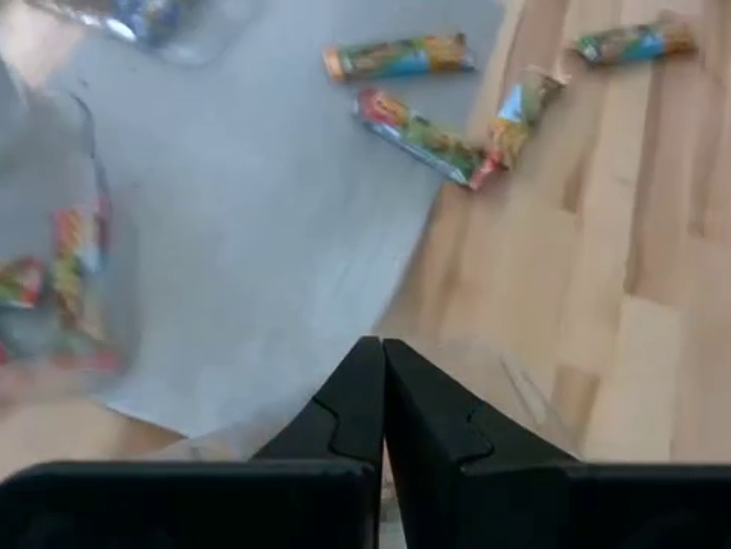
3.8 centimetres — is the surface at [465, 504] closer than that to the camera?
No
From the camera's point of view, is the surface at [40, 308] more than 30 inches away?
No
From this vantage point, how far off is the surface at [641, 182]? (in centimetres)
It's roughly 44.1 centimetres from the lens.
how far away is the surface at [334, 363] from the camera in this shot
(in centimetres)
Maybe 34.8 centimetres.
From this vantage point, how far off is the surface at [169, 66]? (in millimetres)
453 millimetres from the camera.
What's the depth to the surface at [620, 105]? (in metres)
It's about 0.479 metres away.
